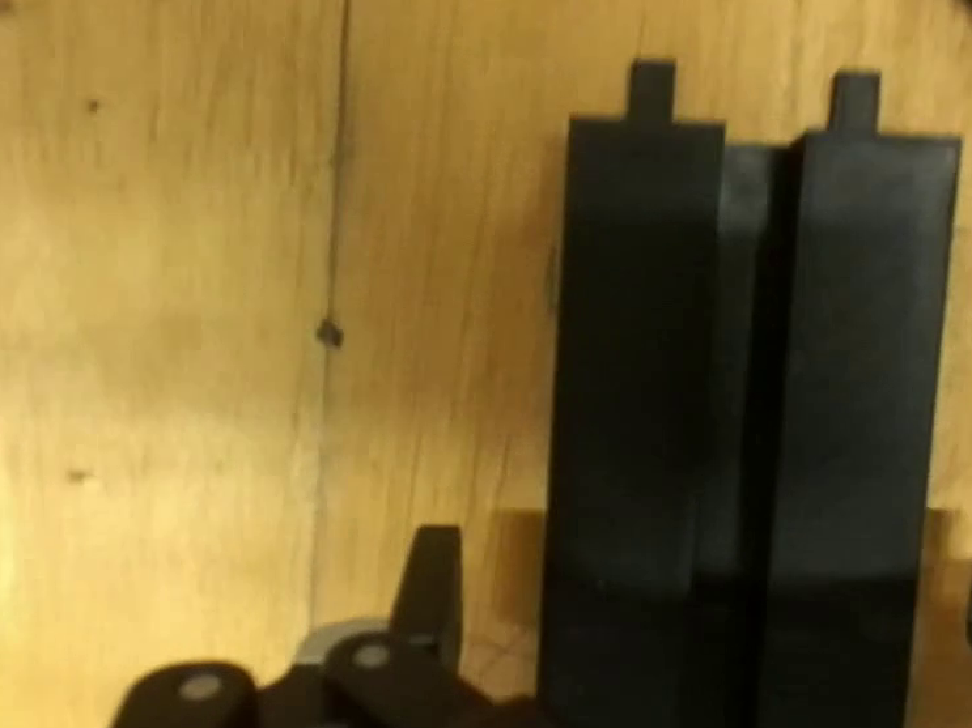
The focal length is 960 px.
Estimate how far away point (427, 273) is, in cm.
17.3
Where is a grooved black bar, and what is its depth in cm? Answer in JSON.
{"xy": [877, 192], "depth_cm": 14.9}
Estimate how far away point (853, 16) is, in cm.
16.6
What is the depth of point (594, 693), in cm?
15.7
